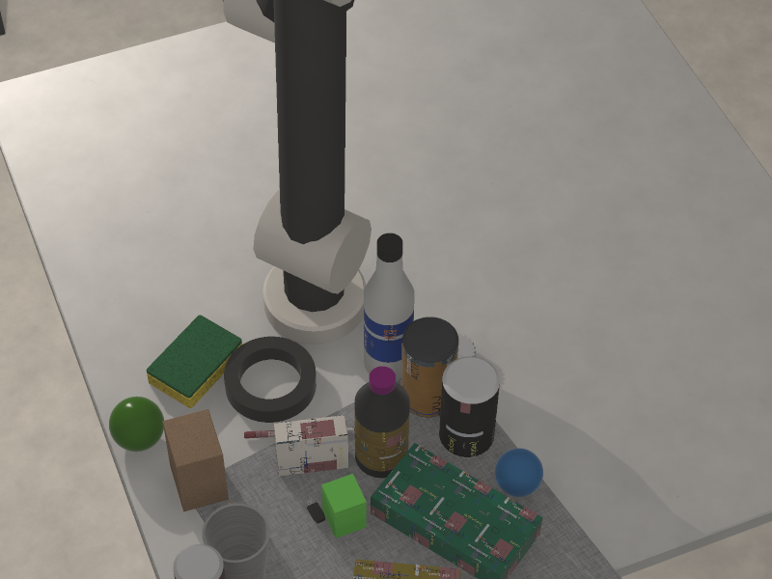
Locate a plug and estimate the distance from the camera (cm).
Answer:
[316,511], 198.0 cm

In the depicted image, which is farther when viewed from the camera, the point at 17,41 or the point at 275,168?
the point at 17,41

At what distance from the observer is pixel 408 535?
1.97 metres

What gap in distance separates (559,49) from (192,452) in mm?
894

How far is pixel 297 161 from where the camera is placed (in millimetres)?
1925

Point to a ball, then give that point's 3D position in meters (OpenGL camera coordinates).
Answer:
(136, 424), at (-0.291, -0.157, -1.994)

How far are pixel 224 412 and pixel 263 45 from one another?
0.64m

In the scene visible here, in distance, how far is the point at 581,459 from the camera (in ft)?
6.69

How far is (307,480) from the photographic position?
201.6 cm

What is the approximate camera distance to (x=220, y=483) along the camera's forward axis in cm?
196.6

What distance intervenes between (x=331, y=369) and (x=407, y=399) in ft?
0.65

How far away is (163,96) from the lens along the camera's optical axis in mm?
2407

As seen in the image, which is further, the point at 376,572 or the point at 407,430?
the point at 407,430

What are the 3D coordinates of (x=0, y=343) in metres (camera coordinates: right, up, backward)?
(-0.681, -0.095, -3.020)

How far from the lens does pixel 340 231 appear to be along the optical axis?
6.634 feet

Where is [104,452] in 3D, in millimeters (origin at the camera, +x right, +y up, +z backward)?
(-474, -274, -2881)

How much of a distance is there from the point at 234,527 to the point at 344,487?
0.13 meters

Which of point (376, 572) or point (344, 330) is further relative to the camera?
point (344, 330)

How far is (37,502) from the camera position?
282.0 centimetres
